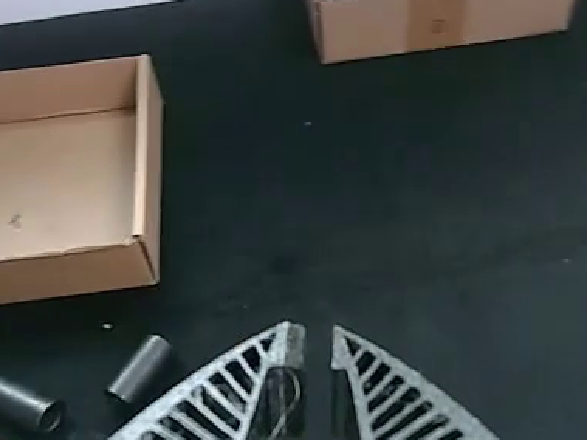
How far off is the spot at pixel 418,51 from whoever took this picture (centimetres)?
50.7 centimetres

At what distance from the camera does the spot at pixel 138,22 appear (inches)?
22.3 inches

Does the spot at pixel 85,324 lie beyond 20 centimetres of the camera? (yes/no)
yes

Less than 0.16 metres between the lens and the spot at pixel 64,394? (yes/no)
no

